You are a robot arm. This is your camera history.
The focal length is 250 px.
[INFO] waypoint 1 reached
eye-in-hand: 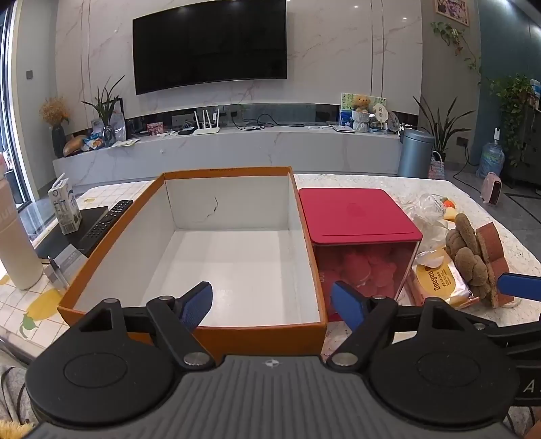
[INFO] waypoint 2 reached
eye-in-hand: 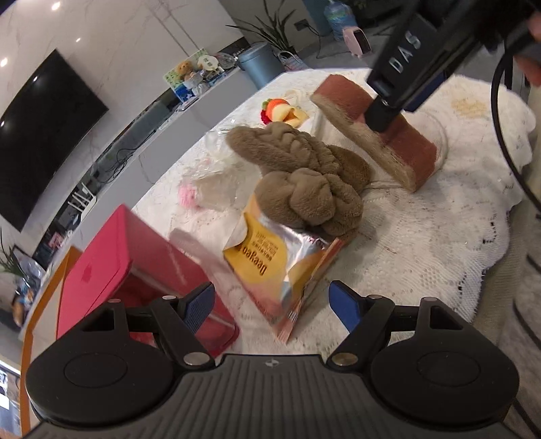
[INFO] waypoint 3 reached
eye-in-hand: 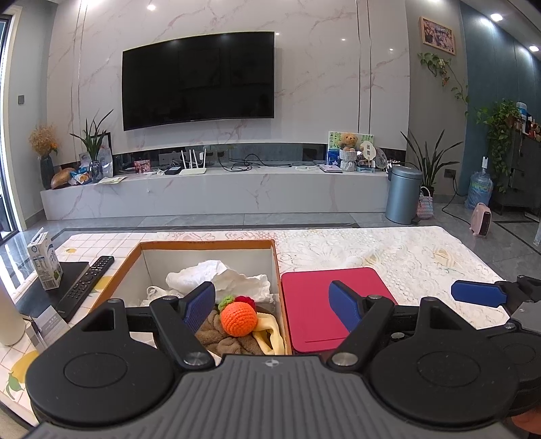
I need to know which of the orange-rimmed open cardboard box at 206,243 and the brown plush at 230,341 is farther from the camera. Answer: orange-rimmed open cardboard box
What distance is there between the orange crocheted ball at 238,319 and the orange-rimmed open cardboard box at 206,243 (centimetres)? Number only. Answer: 13.7
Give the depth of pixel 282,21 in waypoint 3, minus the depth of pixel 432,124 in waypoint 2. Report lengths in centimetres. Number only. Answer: 121.9
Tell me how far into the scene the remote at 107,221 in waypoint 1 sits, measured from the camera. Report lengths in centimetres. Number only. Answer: 46.8
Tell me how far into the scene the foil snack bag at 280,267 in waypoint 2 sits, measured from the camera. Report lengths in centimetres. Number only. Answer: 18.2
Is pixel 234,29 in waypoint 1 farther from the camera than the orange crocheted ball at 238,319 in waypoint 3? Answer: yep
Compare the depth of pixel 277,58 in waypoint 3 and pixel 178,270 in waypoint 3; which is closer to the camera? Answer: pixel 178,270 in waypoint 3
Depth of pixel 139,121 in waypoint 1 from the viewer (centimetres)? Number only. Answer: 178.5
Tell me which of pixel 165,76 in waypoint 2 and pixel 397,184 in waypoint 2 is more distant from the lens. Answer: pixel 165,76 in waypoint 2
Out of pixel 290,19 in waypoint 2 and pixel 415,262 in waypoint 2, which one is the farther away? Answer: pixel 290,19 in waypoint 2
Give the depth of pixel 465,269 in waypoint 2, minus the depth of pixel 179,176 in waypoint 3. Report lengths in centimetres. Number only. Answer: -153.3
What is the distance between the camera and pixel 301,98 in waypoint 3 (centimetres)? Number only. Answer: 171.7
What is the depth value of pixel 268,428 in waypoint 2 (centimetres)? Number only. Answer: 4.2
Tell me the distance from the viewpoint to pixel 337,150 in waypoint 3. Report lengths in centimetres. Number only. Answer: 185.5
